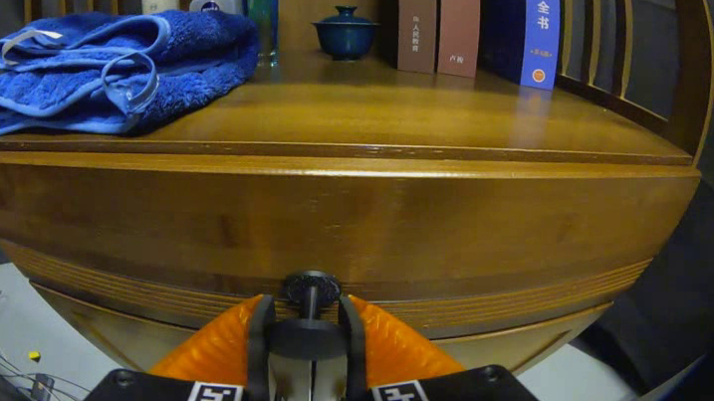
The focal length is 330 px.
Operator: Distance of the drawer knob @ column 312, row 289 from the lens in centimetres? Use a full sentence.
Robot: From the look of it, the drawer knob @ column 312, row 289 is 13.1 centimeters from the camera.
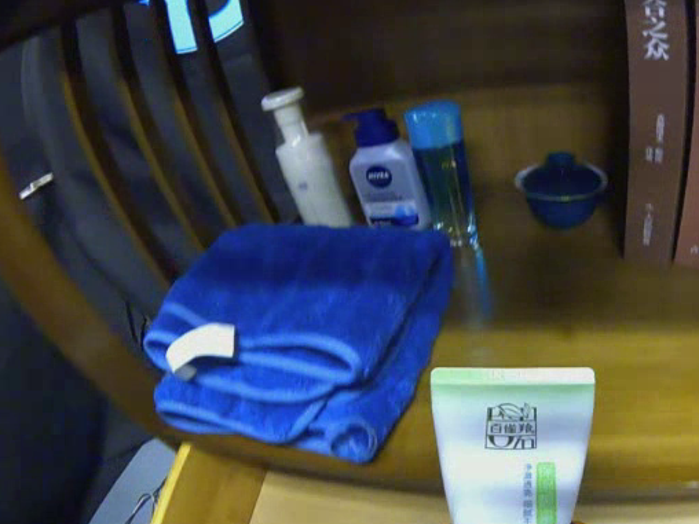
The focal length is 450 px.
Operator: Distance of the spot at pixel column 669, row 293 from the lens in centimetres? Use a full sentence.
Robot: From the look of it, the spot at pixel column 669, row 293 is 25.0 centimeters from the camera.
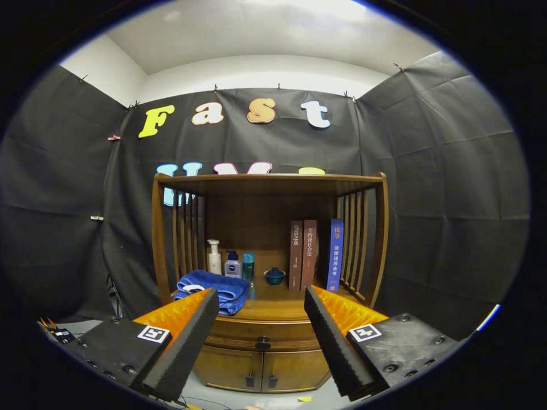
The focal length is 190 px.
Operator: Distance of the spot at pixel column 391, row 233 from the lens in centimetres? Use a full sentence.
Robot: From the look of it, the spot at pixel column 391, row 233 is 89.2 centimeters from the camera.
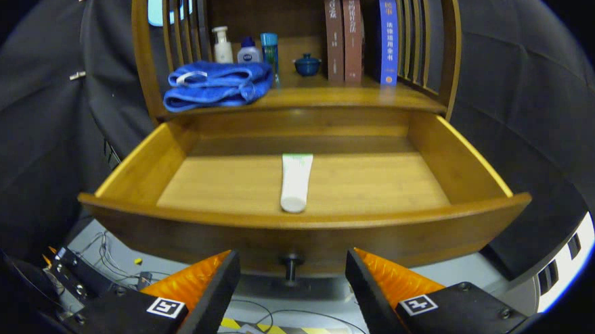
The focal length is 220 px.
Operator: Distance of the spot at pixel column 468, row 92 from the lens in centimetres? Use a full sentence.
Robot: From the look of it, the spot at pixel column 468, row 92 is 66.3 centimeters from the camera.
